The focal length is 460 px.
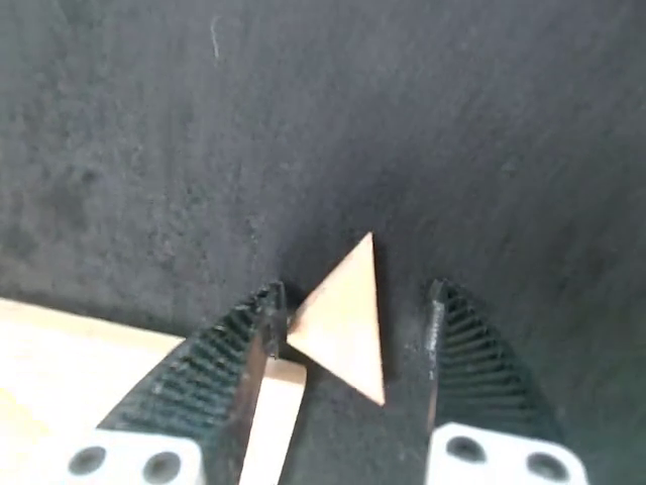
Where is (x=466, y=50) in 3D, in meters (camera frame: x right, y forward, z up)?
(0.032, 0.097, 0.039)

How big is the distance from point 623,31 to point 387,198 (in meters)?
0.06

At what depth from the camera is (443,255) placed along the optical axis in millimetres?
117

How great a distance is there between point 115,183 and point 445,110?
3.19 inches

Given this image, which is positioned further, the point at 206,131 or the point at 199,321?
the point at 199,321

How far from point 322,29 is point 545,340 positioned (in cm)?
9.8

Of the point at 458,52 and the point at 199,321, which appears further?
the point at 199,321

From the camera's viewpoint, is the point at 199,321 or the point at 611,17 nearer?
the point at 611,17

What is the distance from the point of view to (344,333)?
0.12m

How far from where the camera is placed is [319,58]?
0.10 metres

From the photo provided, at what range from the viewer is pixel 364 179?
0.360 ft

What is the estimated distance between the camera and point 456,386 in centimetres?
8.9

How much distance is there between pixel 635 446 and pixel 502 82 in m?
0.12

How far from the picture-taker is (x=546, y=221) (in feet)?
0.36

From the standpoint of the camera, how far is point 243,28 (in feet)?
0.32

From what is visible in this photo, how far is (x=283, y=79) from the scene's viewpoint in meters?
0.10

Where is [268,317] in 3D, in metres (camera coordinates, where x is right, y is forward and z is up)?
(-0.012, 0.111, -0.020)

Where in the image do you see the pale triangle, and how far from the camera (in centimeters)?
(348, 318), 12.0 centimeters
